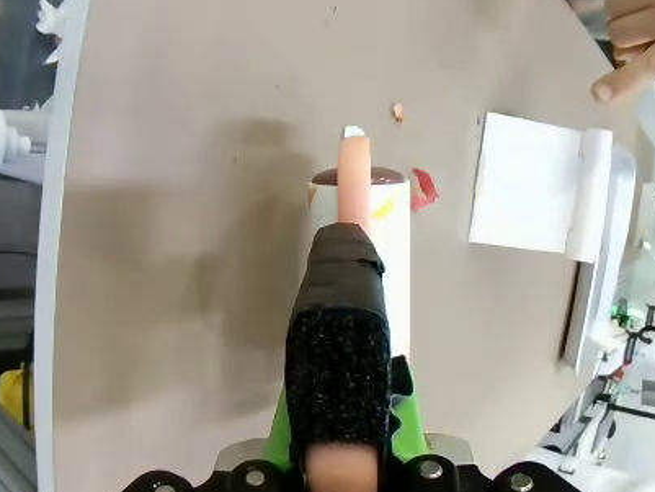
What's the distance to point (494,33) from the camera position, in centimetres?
43.3
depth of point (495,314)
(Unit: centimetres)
54.3
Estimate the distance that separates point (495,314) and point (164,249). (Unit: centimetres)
39.6
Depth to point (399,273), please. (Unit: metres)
0.234
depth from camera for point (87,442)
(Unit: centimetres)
20.6
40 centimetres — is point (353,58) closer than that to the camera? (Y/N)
Y
